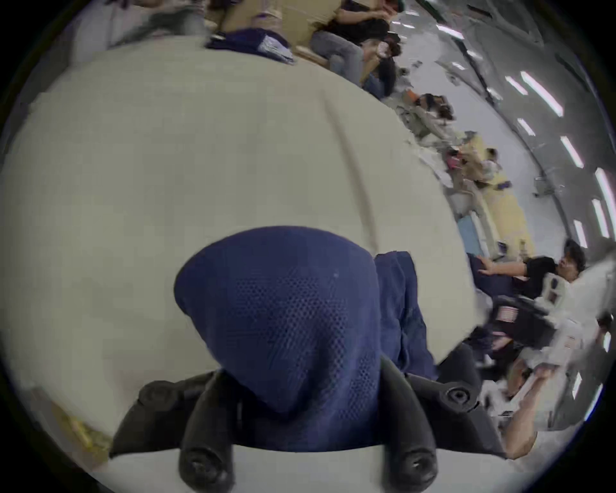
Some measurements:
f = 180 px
[request] What's the distance to pixel (x=363, y=226) from the camera position?
A: 607 millimetres
B: 289 millimetres
[reply] B: 289 millimetres
[request] From this vantage point, how far off is pixel (x=377, y=165)?
A: 854 millimetres
B: 182 millimetres
C: 395 millimetres
D: 1848 millimetres
[reply] C: 395 millimetres
[request] what is distance of pixel (x=343, y=98) to the camera
A: 285 millimetres
B: 907 millimetres
C: 509 millimetres
D: 160 millimetres
[reply] C: 509 millimetres
[request] distance from camera to pixel (x=169, y=166)?
A: 307 millimetres
B: 541 millimetres
C: 174 millimetres
D: 953 millimetres
[reply] C: 174 millimetres
[request] How far off is pixel (x=286, y=222) from whoever took this picture?
A: 226 millimetres
B: 103 millimetres
[reply] A: 226 millimetres
[request] Distance of pixel (x=336, y=158) from the lens?
A: 202 millimetres
B: 126 millimetres
C: 324 millimetres
[reply] C: 324 millimetres
[request] Distance of pixel (x=386, y=101) from the lens?
A: 3119 millimetres
B: 11040 millimetres
C: 5868 millimetres
D: 20769 millimetres
[reply] A: 3119 millimetres
[request] What is the direct line distance between pixel (x=377, y=165) and pixel (x=336, y=158)?
A: 81 millimetres
B: 135 millimetres
[reply] B: 135 millimetres
